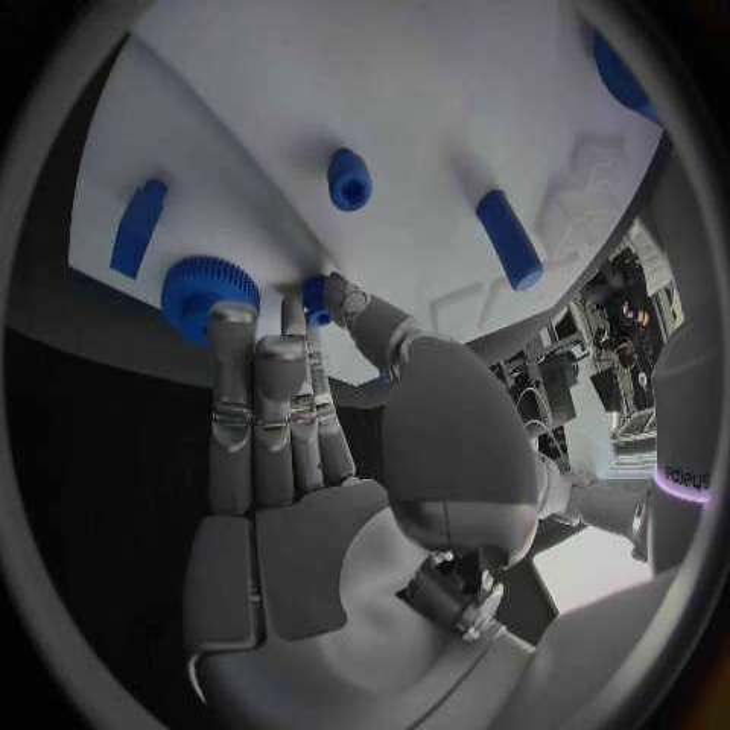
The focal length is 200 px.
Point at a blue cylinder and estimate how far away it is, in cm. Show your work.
Position in the image: (350, 186)
Edge pixels: (344, 149), (354, 211)
Apparent size = √((354 − 344)² + (211 − 149)²) = 63 px
Actual size ≈ 1.7 cm
Depth = focal length × actual size / apparent size = 200 × 1.7 / 63 = 5.4 cm
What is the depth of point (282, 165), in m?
0.051
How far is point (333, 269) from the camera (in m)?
0.118
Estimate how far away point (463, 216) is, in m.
0.084
